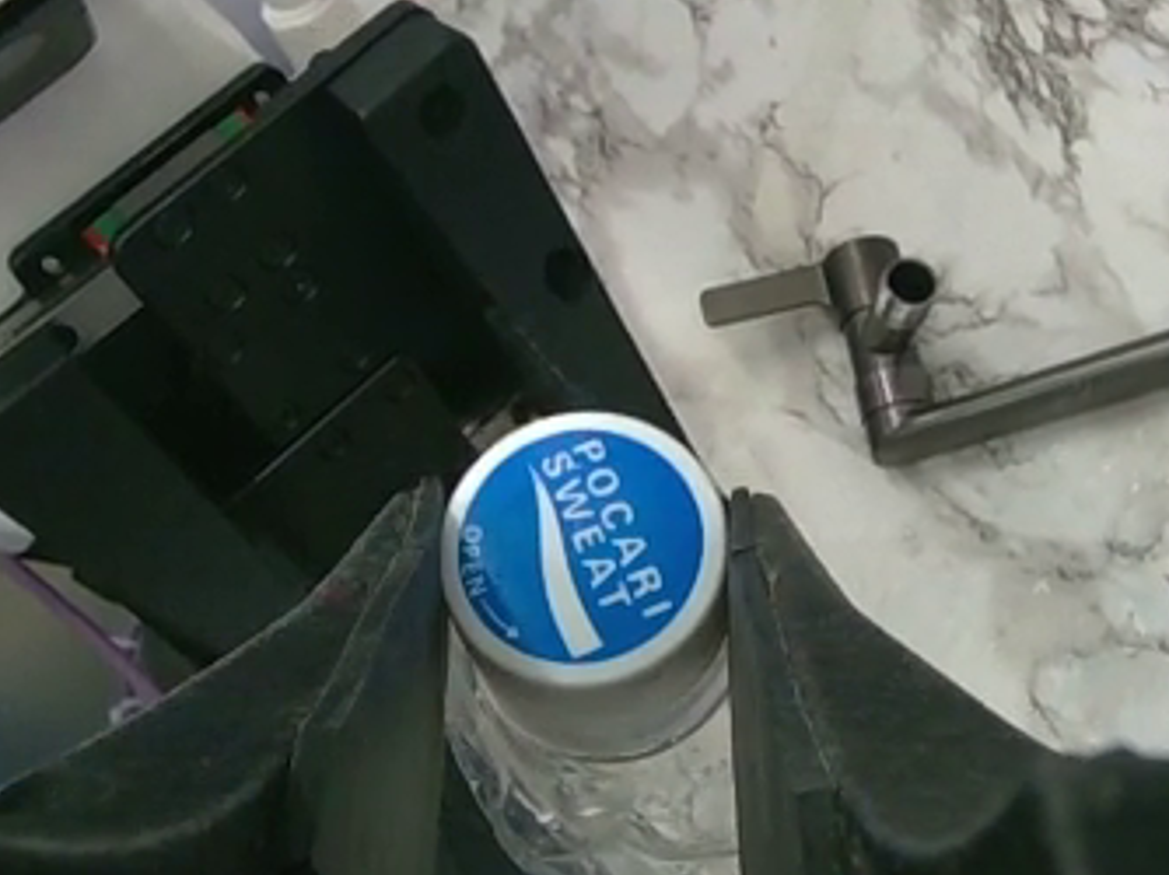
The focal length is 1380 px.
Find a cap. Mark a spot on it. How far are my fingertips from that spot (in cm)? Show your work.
Where the fingertips would meet: pixel (604, 522), depth ≈ 14.9 cm
Cap: pixel (582, 523), depth ≈ 13.7 cm
Ahead = object depth - fingertip depth = 13.7 - 14.9 = -1.2 cm
Right of the fingertips ≈ -0.2 cm
Down from the fingertips ≈ -0.1 cm
Total distance = √(ahead² + right² + down²) = √((-1.2)² + (-0.2)² + (-0.1)²) = 1.2 cm
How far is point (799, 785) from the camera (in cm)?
7.4
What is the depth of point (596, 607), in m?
0.13
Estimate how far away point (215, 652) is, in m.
0.20
